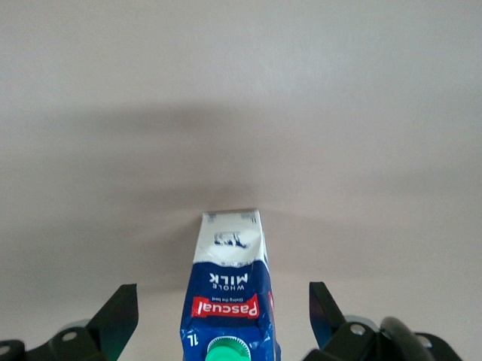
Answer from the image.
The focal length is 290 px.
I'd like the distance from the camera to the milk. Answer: It's about 255 millimetres away.
